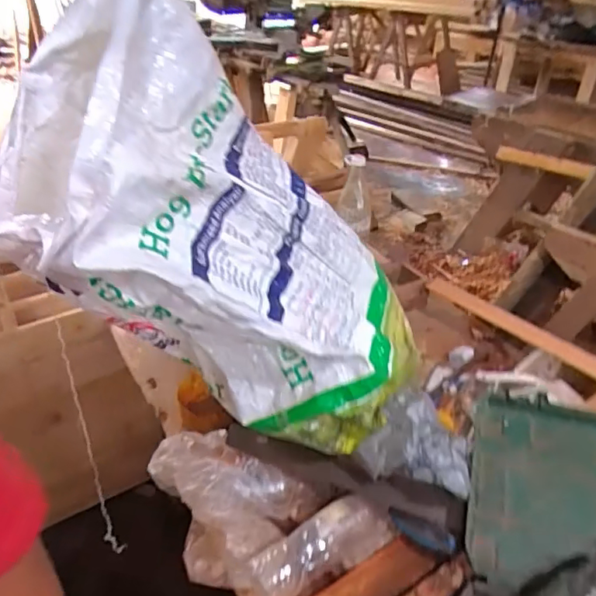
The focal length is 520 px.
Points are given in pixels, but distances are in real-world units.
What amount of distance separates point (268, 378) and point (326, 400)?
0.08 metres

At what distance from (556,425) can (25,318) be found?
106.2cm

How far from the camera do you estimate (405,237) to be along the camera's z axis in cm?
289.6

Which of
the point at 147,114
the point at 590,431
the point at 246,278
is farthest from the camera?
the point at 590,431

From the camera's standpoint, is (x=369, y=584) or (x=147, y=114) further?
(x=369, y=584)

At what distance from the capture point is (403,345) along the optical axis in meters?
0.74

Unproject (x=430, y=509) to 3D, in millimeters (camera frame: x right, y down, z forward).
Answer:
(176, 281, 705)

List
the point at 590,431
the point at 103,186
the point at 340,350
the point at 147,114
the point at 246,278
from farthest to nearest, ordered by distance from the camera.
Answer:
the point at 590,431, the point at 340,350, the point at 246,278, the point at 147,114, the point at 103,186

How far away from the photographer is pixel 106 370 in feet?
3.97

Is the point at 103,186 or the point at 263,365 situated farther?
the point at 263,365

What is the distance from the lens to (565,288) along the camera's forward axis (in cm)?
165.0

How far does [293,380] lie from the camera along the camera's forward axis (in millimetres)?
668

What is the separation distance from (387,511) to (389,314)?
268 mm

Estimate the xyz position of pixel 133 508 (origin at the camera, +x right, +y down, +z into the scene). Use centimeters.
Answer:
(-48.7, 62.2, 156.1)

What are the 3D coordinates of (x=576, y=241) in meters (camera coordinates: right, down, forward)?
(0.786, -0.159, 1.477)

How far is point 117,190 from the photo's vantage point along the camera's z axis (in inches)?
17.01

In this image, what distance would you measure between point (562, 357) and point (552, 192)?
170.6cm

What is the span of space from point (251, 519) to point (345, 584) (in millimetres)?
165

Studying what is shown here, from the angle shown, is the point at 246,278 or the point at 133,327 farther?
the point at 133,327

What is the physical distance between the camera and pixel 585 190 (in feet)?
4.77

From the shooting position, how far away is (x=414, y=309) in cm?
116.8

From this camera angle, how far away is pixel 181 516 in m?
1.53

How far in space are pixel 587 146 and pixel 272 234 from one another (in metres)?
1.84
